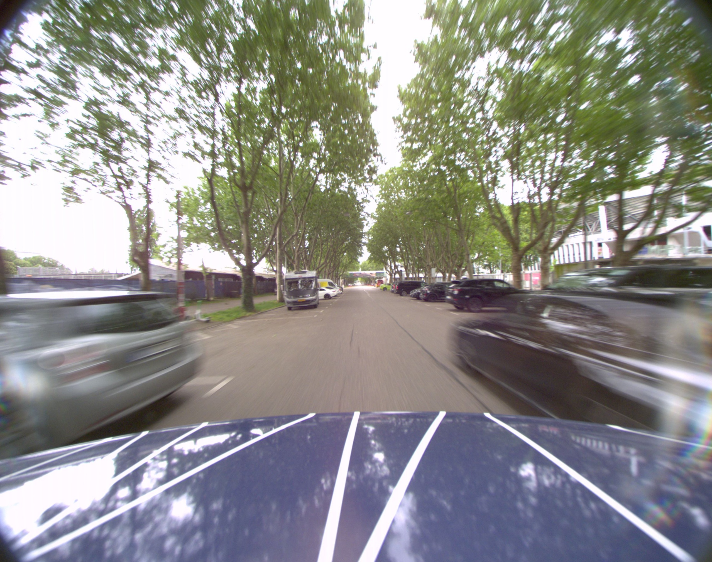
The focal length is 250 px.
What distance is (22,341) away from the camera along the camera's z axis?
218 cm

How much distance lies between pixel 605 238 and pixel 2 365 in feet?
300

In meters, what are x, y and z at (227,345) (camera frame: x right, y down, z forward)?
(-3.97, 2.00, 7.79)

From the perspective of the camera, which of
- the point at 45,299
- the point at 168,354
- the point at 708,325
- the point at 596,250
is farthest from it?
the point at 596,250

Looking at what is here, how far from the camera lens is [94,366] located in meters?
2.34

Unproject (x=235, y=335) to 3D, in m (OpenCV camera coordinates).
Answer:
(-4.55, 2.06, 9.55)

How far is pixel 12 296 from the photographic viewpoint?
10605 mm

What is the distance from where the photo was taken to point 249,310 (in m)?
16.9

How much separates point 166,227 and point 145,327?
25.6m

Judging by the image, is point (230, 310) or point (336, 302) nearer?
point (230, 310)

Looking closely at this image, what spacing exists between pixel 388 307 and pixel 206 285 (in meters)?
18.0

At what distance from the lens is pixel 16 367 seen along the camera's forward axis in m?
2.11

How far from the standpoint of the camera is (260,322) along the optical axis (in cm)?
1267

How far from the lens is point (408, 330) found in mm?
8837

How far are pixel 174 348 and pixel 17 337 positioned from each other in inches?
49.8

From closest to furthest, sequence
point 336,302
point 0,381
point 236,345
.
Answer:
point 0,381 → point 236,345 → point 336,302

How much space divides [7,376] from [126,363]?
2.37ft

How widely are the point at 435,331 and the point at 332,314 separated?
6859 mm

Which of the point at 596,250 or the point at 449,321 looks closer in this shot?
the point at 449,321

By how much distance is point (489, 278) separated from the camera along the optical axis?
45.8 meters

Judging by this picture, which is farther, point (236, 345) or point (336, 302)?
point (336, 302)

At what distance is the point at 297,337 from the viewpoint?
27.8 ft

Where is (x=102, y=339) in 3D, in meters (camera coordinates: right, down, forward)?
(-2.92, 0.67, 2.93)
